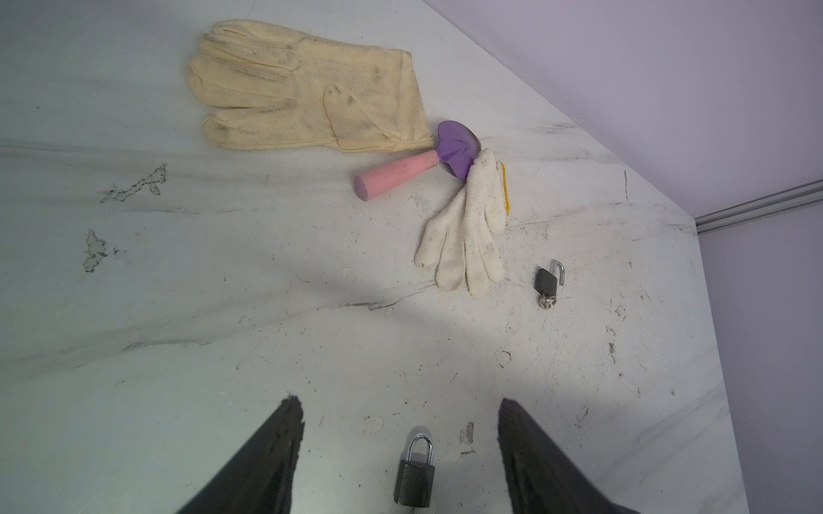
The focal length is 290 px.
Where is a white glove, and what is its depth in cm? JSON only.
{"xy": [307, 90], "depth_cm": 30.1}
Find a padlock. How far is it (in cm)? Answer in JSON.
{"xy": [416, 473], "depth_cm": 24.6}
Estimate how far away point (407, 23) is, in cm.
41.0
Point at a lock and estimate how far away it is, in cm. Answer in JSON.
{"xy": [547, 281], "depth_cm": 38.5}
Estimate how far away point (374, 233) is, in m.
0.301
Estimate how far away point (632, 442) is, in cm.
39.5
